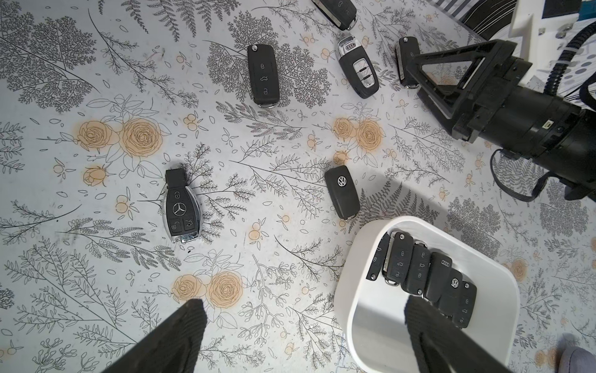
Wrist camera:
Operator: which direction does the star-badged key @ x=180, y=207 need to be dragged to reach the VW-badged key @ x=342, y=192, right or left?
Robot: Right.
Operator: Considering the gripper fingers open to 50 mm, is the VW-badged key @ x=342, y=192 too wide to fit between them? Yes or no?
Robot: No.
